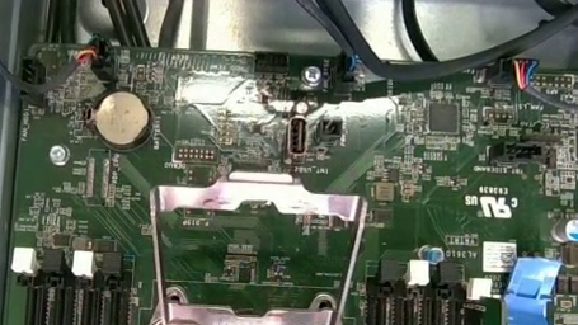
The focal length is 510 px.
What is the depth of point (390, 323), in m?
0.184
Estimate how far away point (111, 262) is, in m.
0.170
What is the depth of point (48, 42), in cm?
20.5
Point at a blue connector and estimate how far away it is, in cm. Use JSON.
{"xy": [531, 286], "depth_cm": 18.4}
